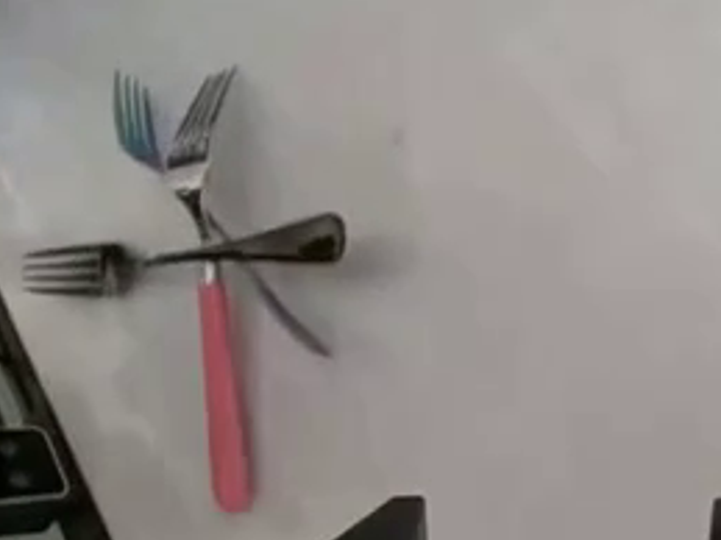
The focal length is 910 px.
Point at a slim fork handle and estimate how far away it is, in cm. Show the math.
Pixel: (232, 471)
Opposite edges: (211, 271), (234, 509)
Span in pixels = √((234 − 211)² + (509 − 271)²) = 239 px
Actual span ≈ 10.1 cm
Depth = focal length × actual span / span in pixels = 910 × 10.1 / 239 = 38.5 cm
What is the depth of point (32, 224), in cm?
47.2
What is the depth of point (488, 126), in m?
0.333
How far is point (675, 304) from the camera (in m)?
0.287
